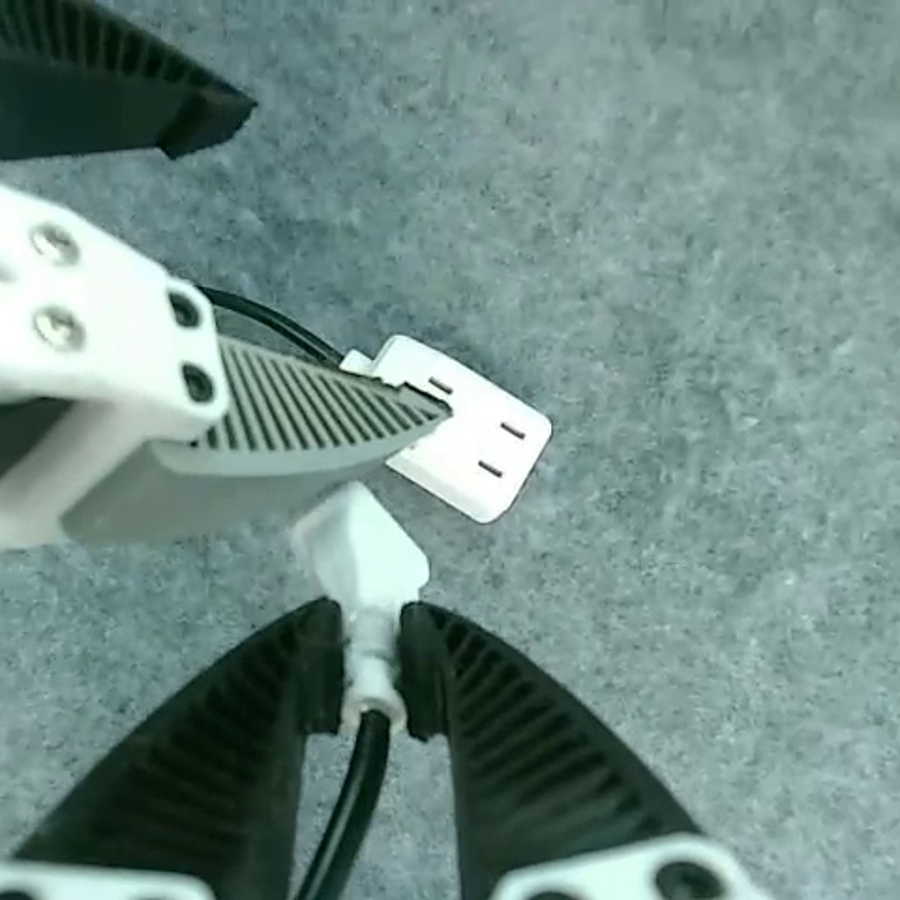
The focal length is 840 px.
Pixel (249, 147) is 0.000 m above the table.
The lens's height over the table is 0.233 m.
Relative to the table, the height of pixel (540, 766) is 0.139 m.
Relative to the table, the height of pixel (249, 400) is 0.108 m.
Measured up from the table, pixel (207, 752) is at 0.140 m.
